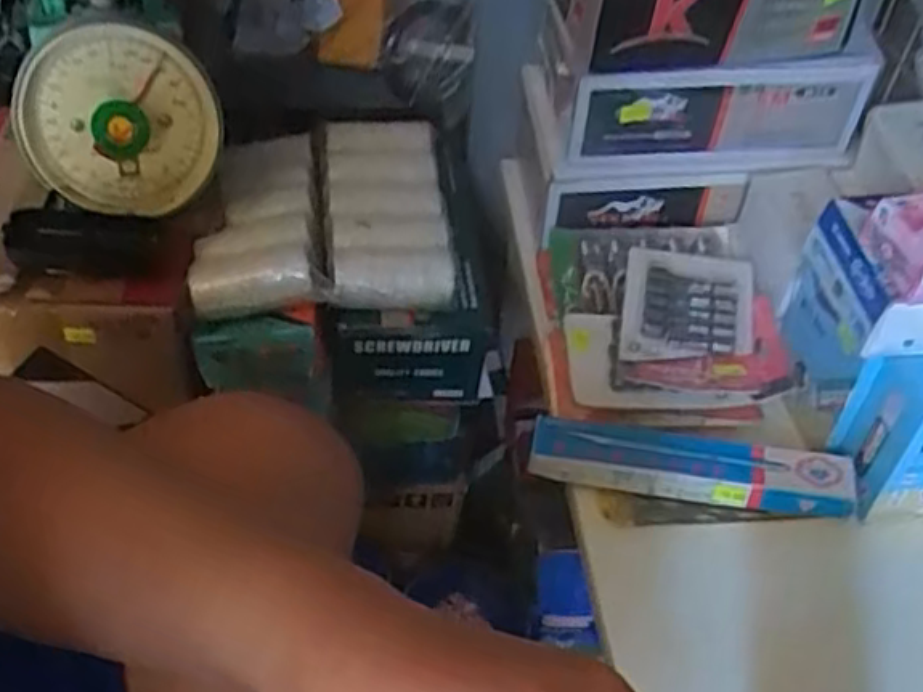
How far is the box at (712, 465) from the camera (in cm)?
61.4
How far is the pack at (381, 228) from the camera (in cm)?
75.5
